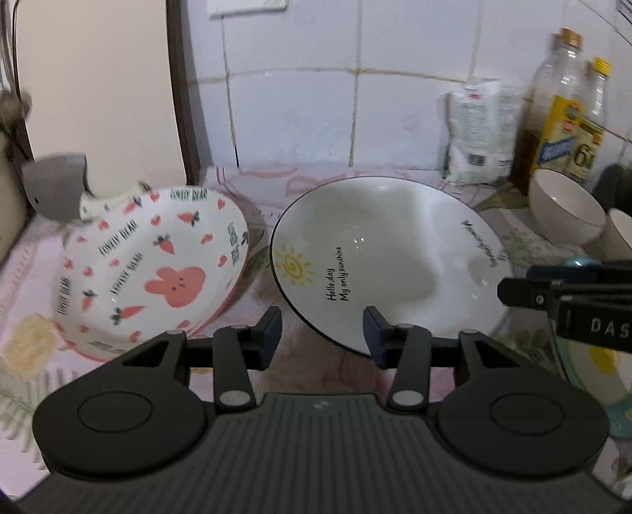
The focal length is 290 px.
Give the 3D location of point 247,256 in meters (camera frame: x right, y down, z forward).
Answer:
(-0.053, 0.009, 0.215)

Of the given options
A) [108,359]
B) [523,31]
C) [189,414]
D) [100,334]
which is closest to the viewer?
[189,414]

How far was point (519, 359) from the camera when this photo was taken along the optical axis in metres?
0.068

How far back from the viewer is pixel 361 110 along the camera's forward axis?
1.093ft

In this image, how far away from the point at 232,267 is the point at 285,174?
0.570 ft

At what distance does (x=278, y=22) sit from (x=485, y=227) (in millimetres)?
301

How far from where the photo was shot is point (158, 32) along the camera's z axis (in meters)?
0.210

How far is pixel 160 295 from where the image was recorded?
0.221m

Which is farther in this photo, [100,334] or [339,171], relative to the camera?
[339,171]

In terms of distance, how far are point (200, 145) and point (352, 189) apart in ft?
0.691

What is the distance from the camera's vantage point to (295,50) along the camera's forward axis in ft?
0.909

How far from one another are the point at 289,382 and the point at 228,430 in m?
0.141

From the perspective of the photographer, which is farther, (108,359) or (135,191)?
(135,191)

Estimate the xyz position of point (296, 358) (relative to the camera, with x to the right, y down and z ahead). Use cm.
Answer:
(-1.6, 7.8, 19.2)

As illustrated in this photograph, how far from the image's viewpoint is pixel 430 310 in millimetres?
213

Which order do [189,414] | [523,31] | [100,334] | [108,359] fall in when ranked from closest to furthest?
[189,414]
[108,359]
[100,334]
[523,31]

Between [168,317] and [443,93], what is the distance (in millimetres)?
388

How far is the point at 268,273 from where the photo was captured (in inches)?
9.71

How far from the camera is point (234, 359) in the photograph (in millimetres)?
78

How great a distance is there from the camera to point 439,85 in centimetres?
30.9

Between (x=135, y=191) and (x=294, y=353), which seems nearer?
(x=294, y=353)

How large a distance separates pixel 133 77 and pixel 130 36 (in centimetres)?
5.1

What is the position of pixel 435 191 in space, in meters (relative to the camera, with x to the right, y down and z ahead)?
(0.119, -0.054, 0.283)
